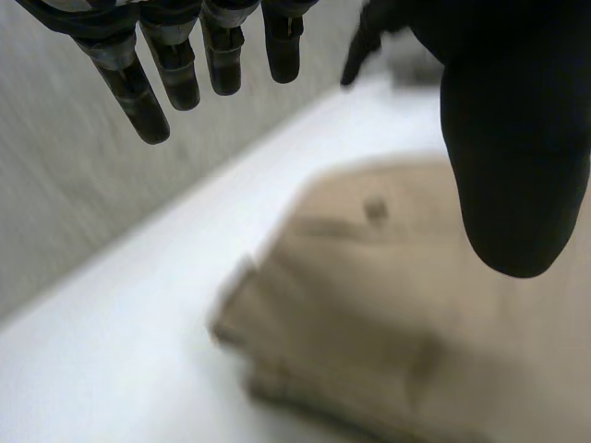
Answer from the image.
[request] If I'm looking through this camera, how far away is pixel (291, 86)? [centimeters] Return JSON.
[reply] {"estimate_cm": 81.0}
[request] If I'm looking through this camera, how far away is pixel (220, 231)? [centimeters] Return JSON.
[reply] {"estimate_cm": 42.1}
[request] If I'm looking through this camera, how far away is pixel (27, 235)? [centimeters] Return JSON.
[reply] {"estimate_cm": 54.8}
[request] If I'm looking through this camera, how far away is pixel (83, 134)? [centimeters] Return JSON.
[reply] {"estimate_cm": 57.3}
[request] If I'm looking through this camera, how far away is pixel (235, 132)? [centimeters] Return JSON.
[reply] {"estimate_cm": 74.1}
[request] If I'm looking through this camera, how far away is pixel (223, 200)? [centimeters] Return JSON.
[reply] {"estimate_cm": 49.8}
